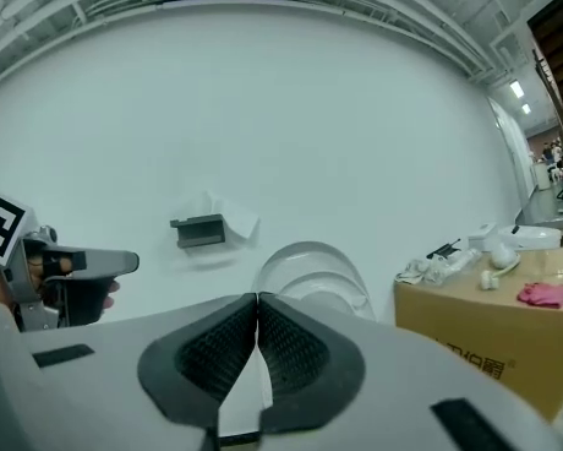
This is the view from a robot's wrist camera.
Query: The dark wall holder located at (200, 233) closer than 28 centimetres to the lens? Answer yes or no.
Result: no
Query: Pixel (135, 147) closer than 40 centimetres to the lens? Answer yes or no.
Result: no
Query: Pixel (369, 108) closer than 200 centimetres to the lens? Answer yes or no.
Result: yes
Query: Pixel (328, 115) closer than 40 centimetres to the lens? Answer yes or no.
Result: no
